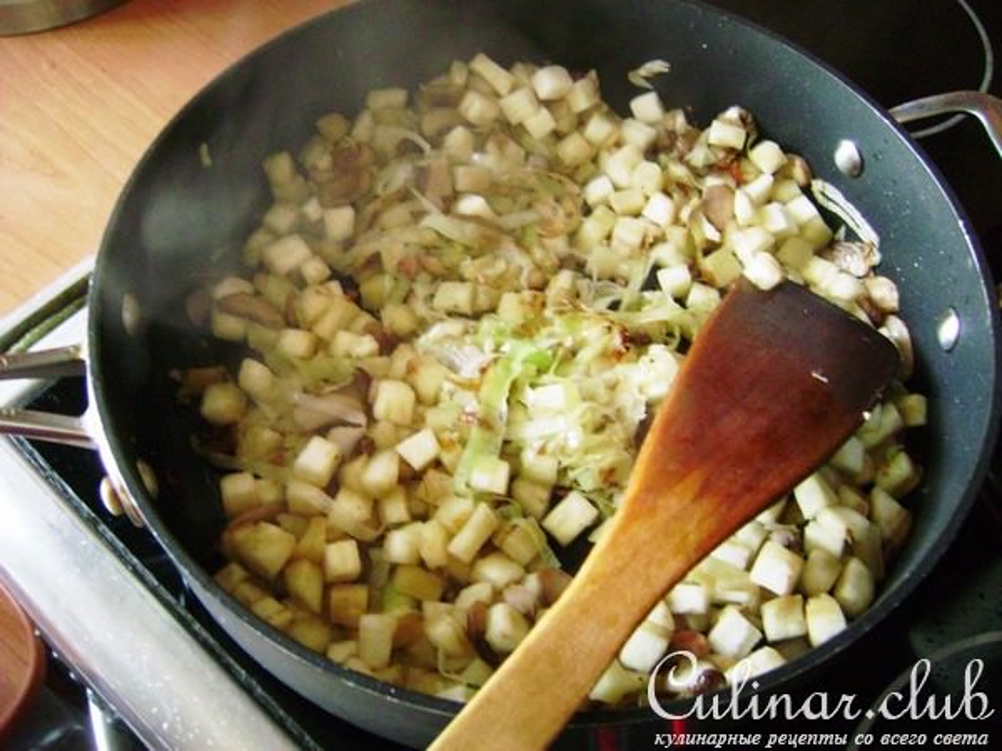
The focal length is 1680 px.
### Is it pixel (662, 10) or pixel (79, 623) that's farther from the camera?
Pixel (662, 10).

### Can you tell how far the chopped vegetable mixture seen at (520, 379) is from the camera? Roughly is fine.
Roughly 541 mm.

### Based on this photo, what's the distance between the chopped vegetable mixture seen at (520, 379) and pixel (80, 64)? Roughly is fine.
Roughly 201 mm.

### How far apart, point to point, are pixel (79, 623) and pixel (662, 10)? Roughly is fine.
Roughly 279 mm.

### How far off is pixel (829, 396) from whoever took this picture? Roughly is fine.
Roughly 503 mm.

### Is pixel (80, 64) less than 200 mm out from the lens?
No.

